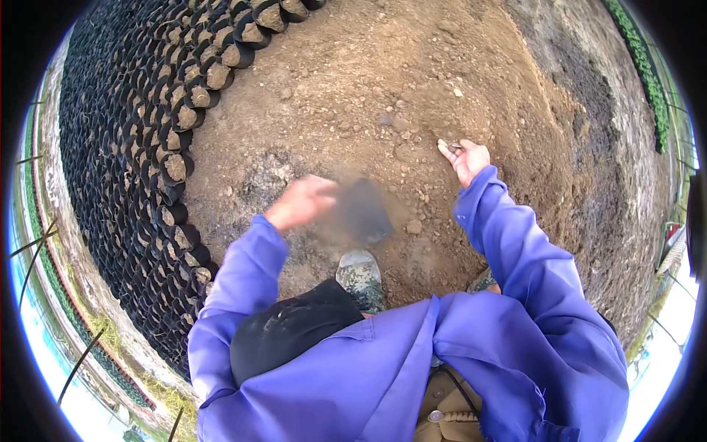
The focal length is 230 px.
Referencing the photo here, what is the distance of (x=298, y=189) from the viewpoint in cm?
36.3

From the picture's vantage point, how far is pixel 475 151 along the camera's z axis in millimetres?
368

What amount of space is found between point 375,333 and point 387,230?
0.345m

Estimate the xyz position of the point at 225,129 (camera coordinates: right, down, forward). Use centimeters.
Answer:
(-31.3, -23.2, 43.6)

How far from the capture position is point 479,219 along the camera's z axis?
0.366 metres

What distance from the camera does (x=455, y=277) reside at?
0.561m

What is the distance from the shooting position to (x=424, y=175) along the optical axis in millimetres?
459

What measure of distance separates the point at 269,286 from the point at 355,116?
36.5 centimetres

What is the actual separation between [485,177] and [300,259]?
454 millimetres

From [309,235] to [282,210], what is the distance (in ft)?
0.618

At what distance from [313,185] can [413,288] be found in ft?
1.227

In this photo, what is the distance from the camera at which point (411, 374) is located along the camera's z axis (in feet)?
0.542

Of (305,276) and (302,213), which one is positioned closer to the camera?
(302,213)

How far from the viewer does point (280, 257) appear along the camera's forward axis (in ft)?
1.154

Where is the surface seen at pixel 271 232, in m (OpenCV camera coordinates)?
(-0.128, 0.008, 0.321)

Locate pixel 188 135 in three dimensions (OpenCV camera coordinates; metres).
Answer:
(-0.431, -0.233, 0.426)

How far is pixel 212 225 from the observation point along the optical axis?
1.669 ft

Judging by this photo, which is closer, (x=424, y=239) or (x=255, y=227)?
(x=255, y=227)

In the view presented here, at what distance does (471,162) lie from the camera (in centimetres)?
37.4

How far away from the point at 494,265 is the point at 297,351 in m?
0.328

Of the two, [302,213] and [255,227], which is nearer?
[255,227]
